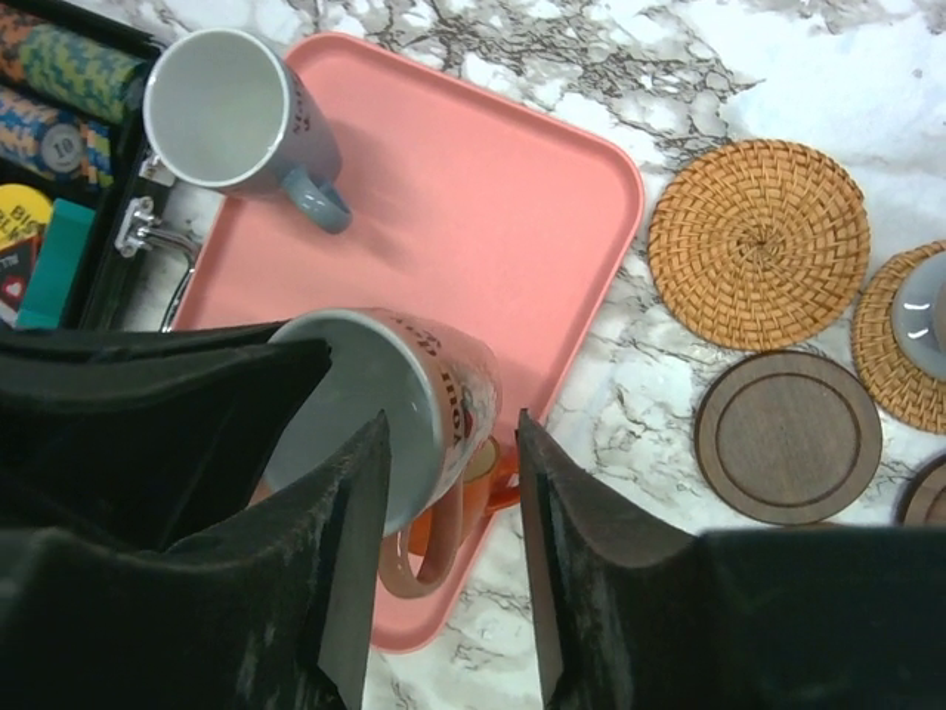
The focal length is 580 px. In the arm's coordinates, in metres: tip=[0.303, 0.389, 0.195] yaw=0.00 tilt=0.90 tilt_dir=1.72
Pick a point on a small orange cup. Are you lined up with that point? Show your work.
Small orange cup: pixel (488, 491)
Going straight down, the gripper lands at: (468, 426)
Error right in the picture ≈ -0.013 m (measured in the arm's xy plane; from this camera angle, the point appears right of the landing spot)
Error up in the picture ≈ -0.044 m
Picture right, in the arm's axes = (cos(yaw), sin(yaw)) = (cos(0.00), sin(0.00)) = (1.000, 0.000)
Picture up, in the arm's axes = (-sin(yaw), cos(yaw)) = (0.000, 1.000)
Move = error right · picture right + error up · picture up = -0.013 · (1.000, 0.000) + (-0.044) · (0.000, 1.000) = (-0.013, -0.044) m
Goal = tip + move = (0.303, 0.389) + (-0.013, -0.044) = (0.290, 0.345) m
Distance to move = √((-0.013)² + (-0.044)²) = 0.046 m
Lined up (within 0.02 m)? 0.046 ≥ 0.02, so no
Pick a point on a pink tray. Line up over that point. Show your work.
Pink tray: pixel (497, 213)
Going straight down, the gripper lands at: (468, 426)
Error right in the picture ≈ -0.012 m (measured in the arm's xy plane; from this camera angle, the point appears right of the landing spot)
Error up in the picture ≈ 0.101 m
Picture right, in the arm's axes = (cos(yaw), sin(yaw)) = (cos(0.00), sin(0.00)) = (1.000, 0.000)
Picture up, in the arm's axes = (-sin(yaw), cos(yaw)) = (0.000, 1.000)
Move = error right · picture right + error up · picture up = -0.012 · (1.000, 0.000) + 0.101 · (0.000, 1.000) = (-0.012, 0.101) m
Goal = tip + move = (0.303, 0.389) + (-0.012, 0.101) = (0.291, 0.490) m
Distance to move = √((-0.012)² + 0.101²) = 0.102 m
Lined up already (within 0.02 m)? 0.102 ≥ 0.02, so no
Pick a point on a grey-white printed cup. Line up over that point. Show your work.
Grey-white printed cup: pixel (234, 124)
Going straight down, the gripper lands at: (468, 426)
Error right in the picture ≈ -0.143 m
Error up in the picture ≈ 0.144 m
Picture right, in the arm's axes = (cos(yaw), sin(yaw)) = (cos(0.00), sin(0.00)) = (1.000, 0.000)
Picture up, in the arm's axes = (-sin(yaw), cos(yaw)) = (0.000, 1.000)
Move = error right · picture right + error up · picture up = -0.143 · (1.000, 0.000) + 0.144 · (0.000, 1.000) = (-0.143, 0.144) m
Goal = tip + move = (0.303, 0.389) + (-0.143, 0.144) = (0.160, 0.533) m
Distance to move = √((-0.143)² + 0.144²) = 0.203 m
Lined up already (within 0.02 m)? 0.203 ≥ 0.02, so no
